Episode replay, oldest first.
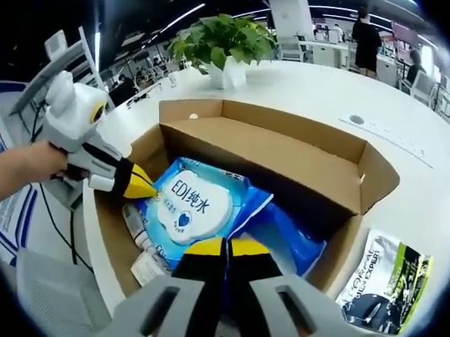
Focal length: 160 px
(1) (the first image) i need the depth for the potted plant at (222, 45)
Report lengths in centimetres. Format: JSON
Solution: {"estimate_cm": 39.2}
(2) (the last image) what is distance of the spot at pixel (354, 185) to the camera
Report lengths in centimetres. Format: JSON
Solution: {"estimate_cm": 11.6}
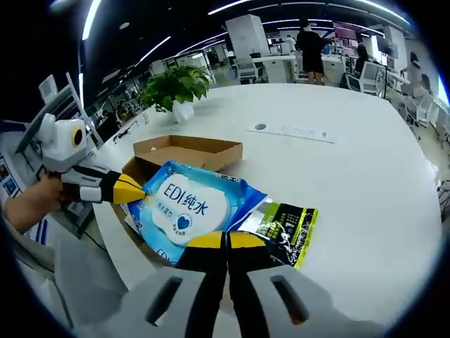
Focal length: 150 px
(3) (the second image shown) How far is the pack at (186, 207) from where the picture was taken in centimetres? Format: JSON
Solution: {"estimate_cm": 14.9}
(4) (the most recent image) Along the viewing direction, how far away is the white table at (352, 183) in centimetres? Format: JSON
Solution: {"estimate_cm": 22.8}
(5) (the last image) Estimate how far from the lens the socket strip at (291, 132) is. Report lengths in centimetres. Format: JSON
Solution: {"estimate_cm": 41.1}
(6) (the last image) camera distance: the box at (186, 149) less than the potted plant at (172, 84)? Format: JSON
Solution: {"estimate": true}
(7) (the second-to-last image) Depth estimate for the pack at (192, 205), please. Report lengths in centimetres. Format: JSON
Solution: {"estimate_cm": 15.9}
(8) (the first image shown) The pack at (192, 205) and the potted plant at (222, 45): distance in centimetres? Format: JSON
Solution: {"estimate_cm": 48.3}
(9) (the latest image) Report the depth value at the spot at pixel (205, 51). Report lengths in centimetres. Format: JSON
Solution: {"estimate_cm": 483.9}
